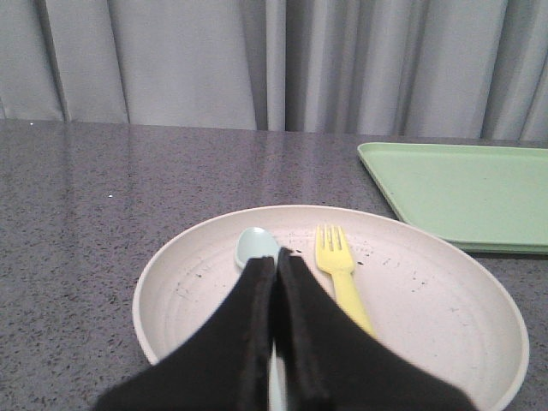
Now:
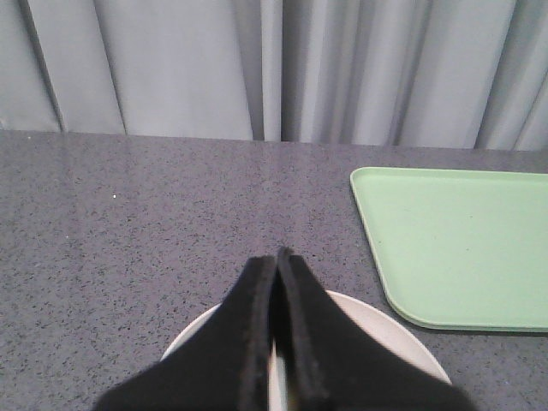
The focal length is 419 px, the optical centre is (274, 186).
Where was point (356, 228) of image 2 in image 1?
[366, 186]
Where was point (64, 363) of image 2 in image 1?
[52, 275]
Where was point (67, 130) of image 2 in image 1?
[70, 119]
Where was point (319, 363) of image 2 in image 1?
on the gripper
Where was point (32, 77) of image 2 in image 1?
[40, 67]
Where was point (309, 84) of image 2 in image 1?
[312, 74]
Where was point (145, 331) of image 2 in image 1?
[143, 253]
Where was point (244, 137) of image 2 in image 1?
[248, 127]
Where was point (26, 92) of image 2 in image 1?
[34, 83]
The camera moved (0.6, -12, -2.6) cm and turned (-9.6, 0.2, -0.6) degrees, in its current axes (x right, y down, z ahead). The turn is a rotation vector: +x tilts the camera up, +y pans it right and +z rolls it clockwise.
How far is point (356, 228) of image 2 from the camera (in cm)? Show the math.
In image 1: (366, 186)
Lens distortion: small
Without the rotation = (366, 186) rotated by (9.6, -0.2, 0.6) degrees = (366, 116)
Disparity in y = 116 - 228 = -112 px
Pixels from centre = 116 - 186 = -70 px
Depth = (focal length * move down - pixels from centre * move ahead) / disparity = (419 * (-12) - (-70) * (-2.6)) / (-112) = (-5028 - 182) / (-112) = -5210 / (-112) = 46.5 cm
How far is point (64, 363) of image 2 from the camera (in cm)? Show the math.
In image 1: (52, 275)
Lens distortion: small
Without the rotation = (52, 275) rotated by (9.6, -0.2, 0.6) degrees = (54, 201)
Disparity in y = 201 - 363 = -162 px
Pixels from centre = 201 - 186 = 15 px
Depth = (focal length * move down - pixels from centre * move ahead) / disparity = (419 * (-12) - 15 * (-2.6)) / (-162) = (-5028 - (-39)) / (-162) = -4989 / (-162) = 30.8 cm
